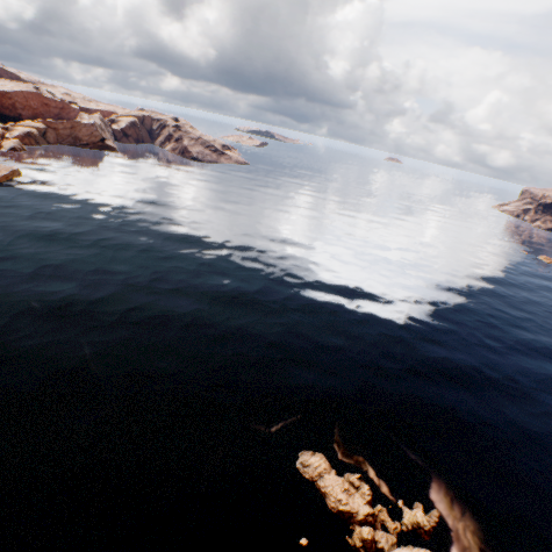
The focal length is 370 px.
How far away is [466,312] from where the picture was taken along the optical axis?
6025 centimetres

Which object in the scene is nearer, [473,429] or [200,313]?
[473,429]

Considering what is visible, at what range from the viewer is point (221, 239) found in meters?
64.6

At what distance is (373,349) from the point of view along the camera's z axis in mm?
43094

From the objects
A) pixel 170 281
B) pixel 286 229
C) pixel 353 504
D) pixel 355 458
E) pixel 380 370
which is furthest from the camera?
pixel 286 229

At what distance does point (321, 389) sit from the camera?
111ft

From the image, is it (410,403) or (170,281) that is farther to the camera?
(170,281)

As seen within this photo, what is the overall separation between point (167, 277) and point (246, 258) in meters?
15.7

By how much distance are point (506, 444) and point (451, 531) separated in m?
13.0

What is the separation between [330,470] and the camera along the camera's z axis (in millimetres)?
25599

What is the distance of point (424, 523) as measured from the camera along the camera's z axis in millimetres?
23168

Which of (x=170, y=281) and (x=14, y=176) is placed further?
(x=14, y=176)

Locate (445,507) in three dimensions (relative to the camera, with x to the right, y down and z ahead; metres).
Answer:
(11.67, 16.07, 25.75)

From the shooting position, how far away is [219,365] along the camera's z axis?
110ft

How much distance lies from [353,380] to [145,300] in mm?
23907

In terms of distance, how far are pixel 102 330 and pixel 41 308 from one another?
22.9 ft

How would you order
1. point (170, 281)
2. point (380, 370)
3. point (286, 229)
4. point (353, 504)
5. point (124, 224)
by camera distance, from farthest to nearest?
point (286, 229) → point (124, 224) → point (170, 281) → point (380, 370) → point (353, 504)

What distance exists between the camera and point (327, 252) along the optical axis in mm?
71436

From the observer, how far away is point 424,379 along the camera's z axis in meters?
40.0

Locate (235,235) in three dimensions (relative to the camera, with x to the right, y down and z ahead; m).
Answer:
(-7.68, -7.28, 68.61)

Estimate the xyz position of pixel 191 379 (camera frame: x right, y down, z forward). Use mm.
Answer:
(-7361, 8951, 30874)

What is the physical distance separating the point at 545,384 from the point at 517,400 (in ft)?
24.3

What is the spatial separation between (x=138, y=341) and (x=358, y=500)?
74.3 ft
